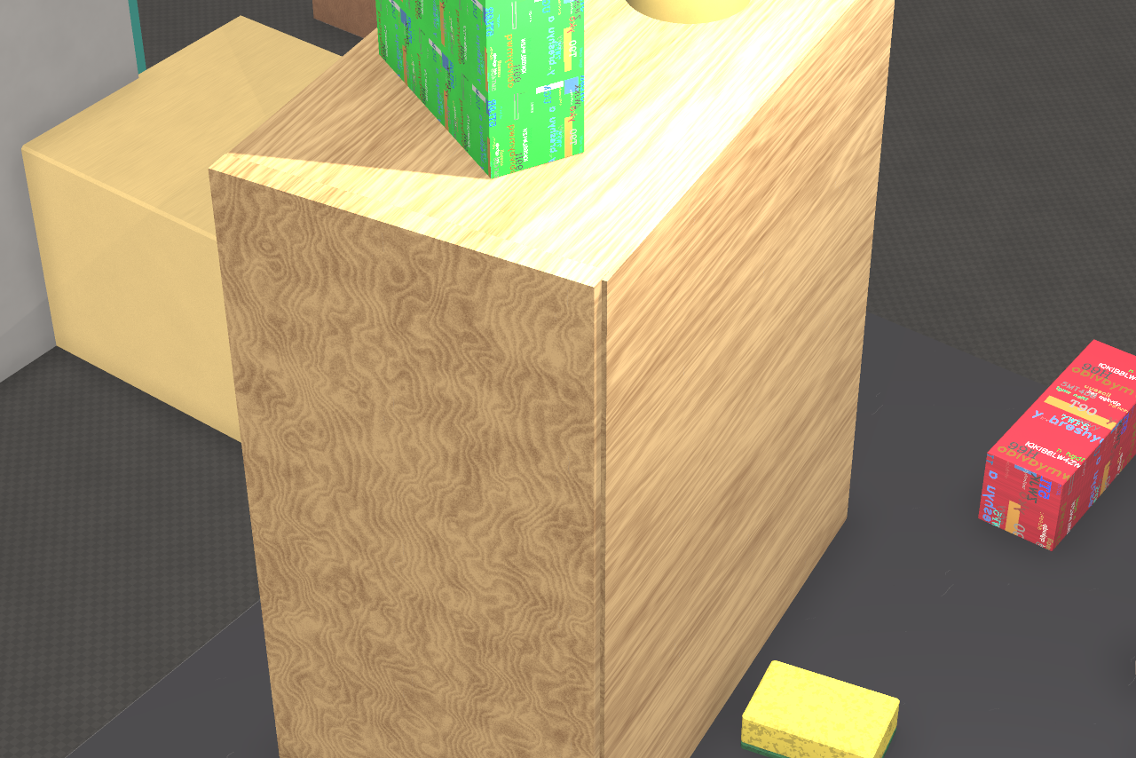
Depth to the box located at 1063,448, please. Report lengths in m. Leave out the unit.
1.90
Which is at a greater distance from the camera, the surface at 303,125 or the surface at 1128,345?
surface at 1128,345
Checking: how far is the box located at 1063,448 from the sponge located at 816,717, in m? Leave out the unit.
0.35
Which is at less depth: the sponge located at 816,717 or the surface at 713,307?
surface at 713,307
Depth to the surface at 715,514, please. Report lengths in m. Leave out the unit.
1.62
So how far away from us is the surface at 789,504 in this picture, in m? Leave out the unit.
1.78
If I'm looking through this camera, how far away is the surface at 449,746, in m? Leave out the unit.
1.62
What distance is the surface at 439,652 from the camera at, in m? Leave out the unit.
1.56
